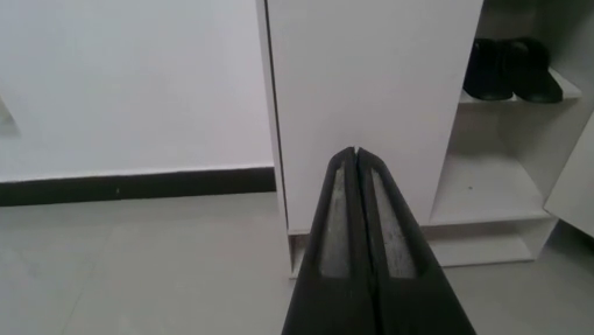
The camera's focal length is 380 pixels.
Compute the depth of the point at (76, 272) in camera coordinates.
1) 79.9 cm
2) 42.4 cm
1)
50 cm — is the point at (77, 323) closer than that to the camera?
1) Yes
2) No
2)
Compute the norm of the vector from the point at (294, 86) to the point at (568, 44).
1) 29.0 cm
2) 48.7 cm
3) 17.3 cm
2)
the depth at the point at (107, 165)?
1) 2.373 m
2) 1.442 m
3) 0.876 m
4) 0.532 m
3)
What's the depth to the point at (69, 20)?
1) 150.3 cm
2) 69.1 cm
2)
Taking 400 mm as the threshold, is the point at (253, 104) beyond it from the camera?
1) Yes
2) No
1)
